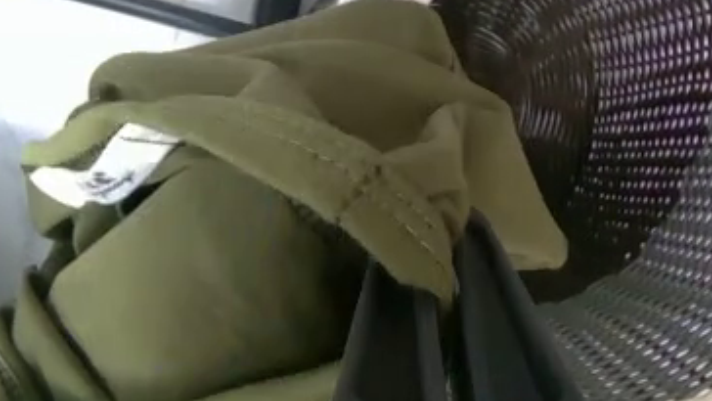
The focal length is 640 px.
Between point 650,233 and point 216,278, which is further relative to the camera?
point 650,233

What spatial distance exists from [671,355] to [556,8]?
0.366 meters

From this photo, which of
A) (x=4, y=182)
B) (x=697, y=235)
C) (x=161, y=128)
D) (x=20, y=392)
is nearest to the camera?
(x=161, y=128)

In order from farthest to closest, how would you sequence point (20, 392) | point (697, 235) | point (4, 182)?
point (4, 182)
point (697, 235)
point (20, 392)

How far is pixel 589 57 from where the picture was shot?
623 mm

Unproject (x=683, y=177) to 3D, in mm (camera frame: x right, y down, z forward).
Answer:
(271, -20, 517)

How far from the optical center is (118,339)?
15.9cm

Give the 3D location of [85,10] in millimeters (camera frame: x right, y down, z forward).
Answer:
(-226, -158, 543)

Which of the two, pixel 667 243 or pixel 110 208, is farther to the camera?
pixel 667 243

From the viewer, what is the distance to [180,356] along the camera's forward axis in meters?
0.153

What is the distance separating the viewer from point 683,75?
1.788 feet

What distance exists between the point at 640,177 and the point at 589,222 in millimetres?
60

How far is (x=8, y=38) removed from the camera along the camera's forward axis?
1.752 feet

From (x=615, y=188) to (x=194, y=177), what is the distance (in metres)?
0.506

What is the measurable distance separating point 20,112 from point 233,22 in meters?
0.195

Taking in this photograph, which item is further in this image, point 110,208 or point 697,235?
point 697,235

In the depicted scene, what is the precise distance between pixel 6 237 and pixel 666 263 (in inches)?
21.63

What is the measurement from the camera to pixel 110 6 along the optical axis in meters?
0.546

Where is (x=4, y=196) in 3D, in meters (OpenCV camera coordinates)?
(-0.303, -0.003, 0.554)

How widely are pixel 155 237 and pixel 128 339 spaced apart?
1.06 inches

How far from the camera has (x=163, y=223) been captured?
6.09 inches

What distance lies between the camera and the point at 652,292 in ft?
1.509

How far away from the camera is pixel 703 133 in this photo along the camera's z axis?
0.515m
